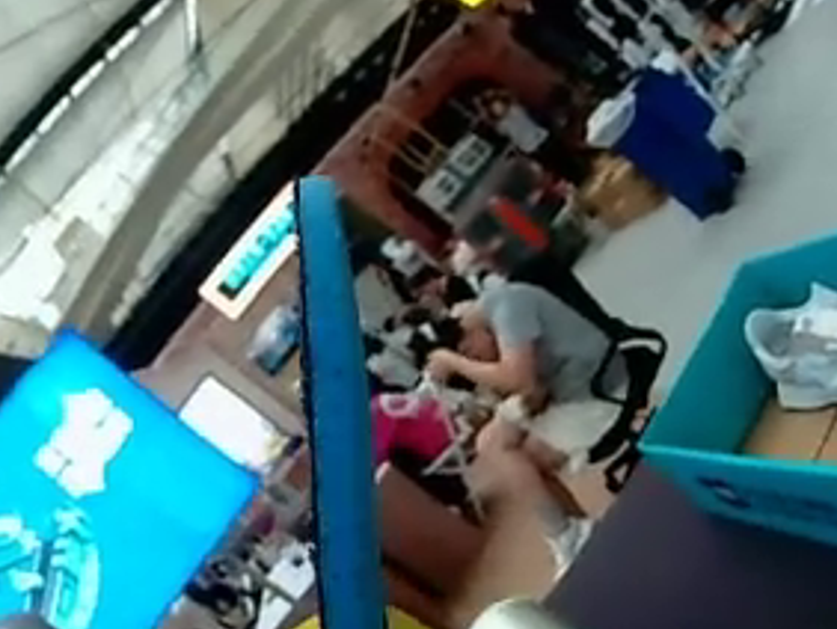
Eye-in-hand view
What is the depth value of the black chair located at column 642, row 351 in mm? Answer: 1941 mm
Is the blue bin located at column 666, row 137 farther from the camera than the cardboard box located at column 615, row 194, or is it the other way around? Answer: the cardboard box
